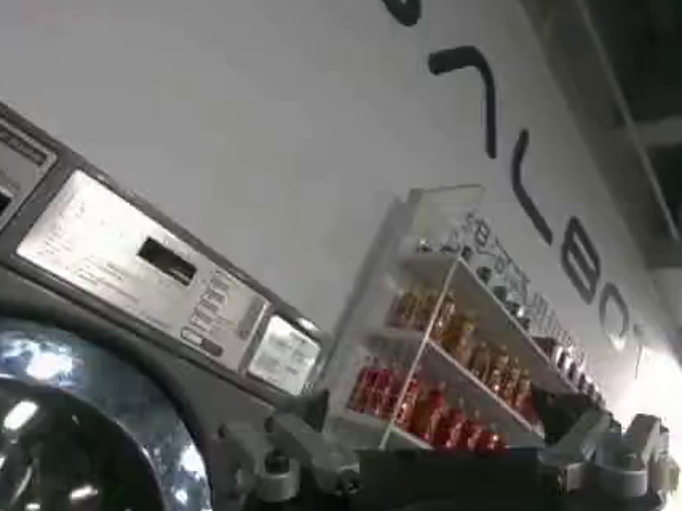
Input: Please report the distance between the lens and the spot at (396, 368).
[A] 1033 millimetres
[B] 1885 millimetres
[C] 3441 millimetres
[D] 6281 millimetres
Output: B
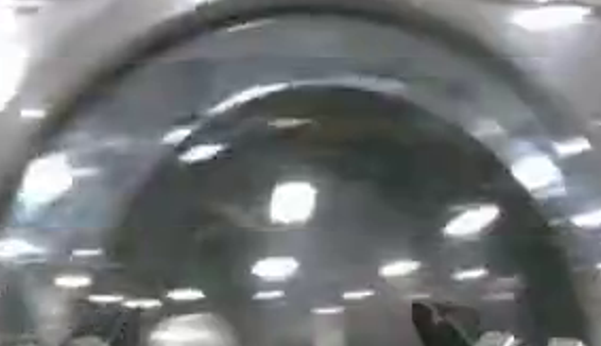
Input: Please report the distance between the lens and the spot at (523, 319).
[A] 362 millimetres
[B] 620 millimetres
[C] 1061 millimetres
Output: B
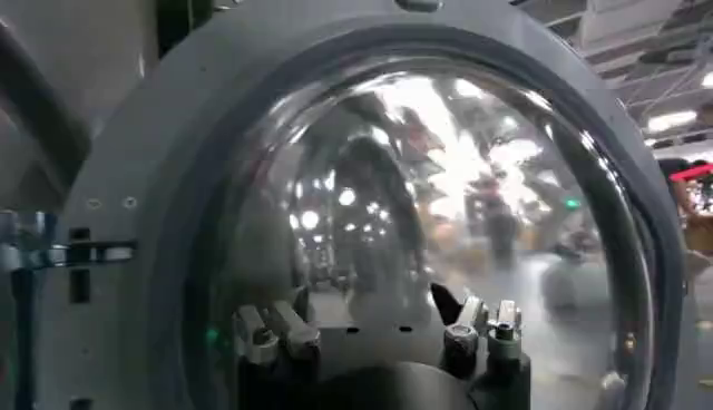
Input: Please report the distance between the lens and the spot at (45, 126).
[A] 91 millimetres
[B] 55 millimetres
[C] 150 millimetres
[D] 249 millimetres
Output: D
